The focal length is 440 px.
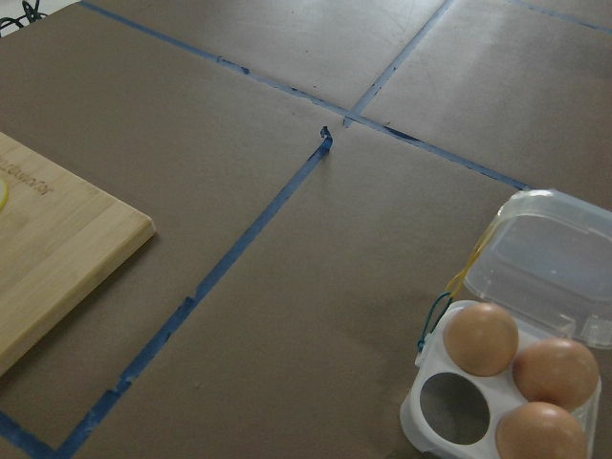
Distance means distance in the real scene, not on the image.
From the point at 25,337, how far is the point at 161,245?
0.109 meters

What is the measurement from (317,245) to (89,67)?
317 mm

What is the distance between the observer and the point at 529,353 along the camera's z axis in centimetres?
28.2

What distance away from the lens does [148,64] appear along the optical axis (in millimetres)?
476

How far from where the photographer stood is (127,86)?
45.4 centimetres

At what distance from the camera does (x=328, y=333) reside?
0.322 m

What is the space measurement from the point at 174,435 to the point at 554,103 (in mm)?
494

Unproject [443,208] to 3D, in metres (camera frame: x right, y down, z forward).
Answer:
(0.121, -0.021, 0.395)

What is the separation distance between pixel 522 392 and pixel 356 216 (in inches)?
7.11

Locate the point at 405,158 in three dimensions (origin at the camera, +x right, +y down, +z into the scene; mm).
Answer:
(95, -71, 426)

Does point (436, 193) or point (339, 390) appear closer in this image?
point (339, 390)

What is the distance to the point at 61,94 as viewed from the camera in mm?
439

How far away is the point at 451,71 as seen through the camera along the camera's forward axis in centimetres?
50.8

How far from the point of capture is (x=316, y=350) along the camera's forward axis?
314 millimetres

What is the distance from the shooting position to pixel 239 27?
0.528m

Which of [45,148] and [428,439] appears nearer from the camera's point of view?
[428,439]

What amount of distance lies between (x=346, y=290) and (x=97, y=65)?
0.359 meters

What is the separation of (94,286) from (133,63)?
0.879ft

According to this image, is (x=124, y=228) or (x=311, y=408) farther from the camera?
(x=124, y=228)

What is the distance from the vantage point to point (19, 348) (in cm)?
29.1

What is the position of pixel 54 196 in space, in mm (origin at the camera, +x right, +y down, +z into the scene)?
(-198, -28, 350)

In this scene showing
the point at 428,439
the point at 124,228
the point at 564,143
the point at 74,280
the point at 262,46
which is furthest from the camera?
the point at 262,46

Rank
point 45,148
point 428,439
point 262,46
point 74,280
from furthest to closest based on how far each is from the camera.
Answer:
1. point 262,46
2. point 45,148
3. point 74,280
4. point 428,439
